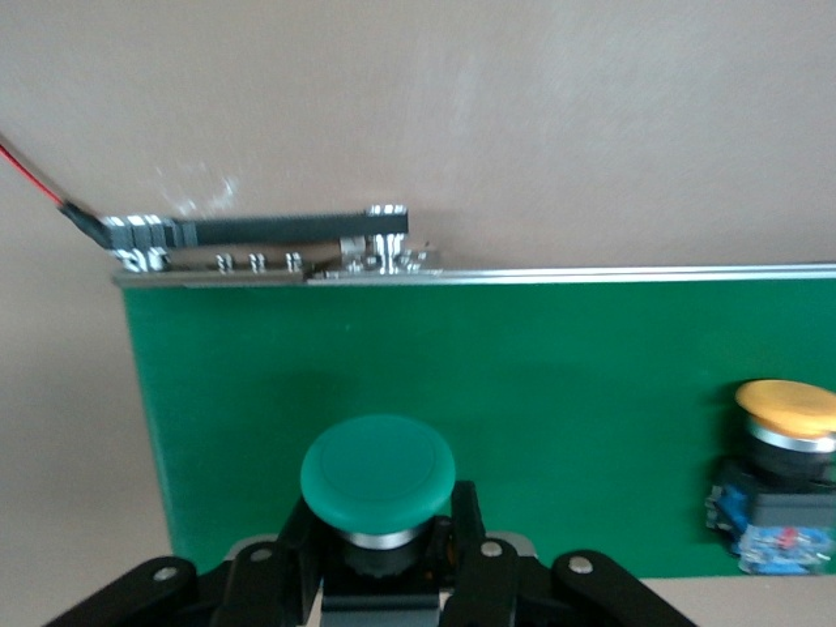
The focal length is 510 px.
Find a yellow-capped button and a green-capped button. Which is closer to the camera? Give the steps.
Yellow-capped button: at (784, 470), depth ≈ 20.8 cm
Green-capped button: at (378, 473), depth ≈ 13.0 cm
Comparison: 13.0 < 20.8
Answer: green-capped button
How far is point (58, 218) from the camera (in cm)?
26.3
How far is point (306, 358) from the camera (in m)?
0.213
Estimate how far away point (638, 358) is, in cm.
21.3
